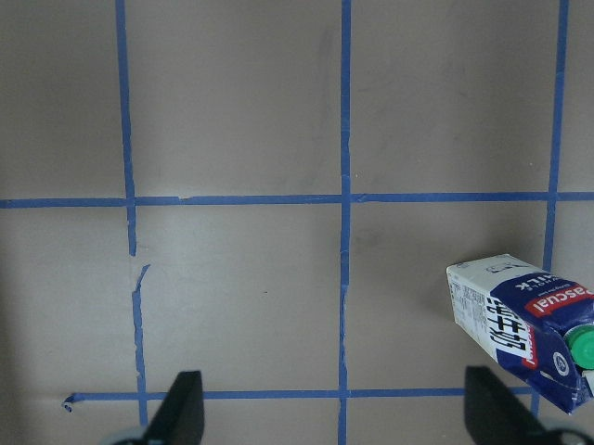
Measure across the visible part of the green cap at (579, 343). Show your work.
Physical span ≈ 2.9 cm
Edge pixels: (579, 326), (579, 365)
Span in pixels = 365 − 326 = 39 px
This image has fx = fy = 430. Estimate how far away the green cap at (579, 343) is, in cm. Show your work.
Distance from the camera = focal length × physical span ÷ span in pixels = 430 × 2.9 ÷ 39 = 32.0 cm
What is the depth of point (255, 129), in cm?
47.9
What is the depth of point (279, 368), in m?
0.52
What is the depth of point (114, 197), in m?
0.49
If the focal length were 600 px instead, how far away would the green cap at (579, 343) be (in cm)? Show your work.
Distance from the camera = focal length × physical span ÷ span in pixels = 600 × 2.9 ÷ 39 = 44.6 cm
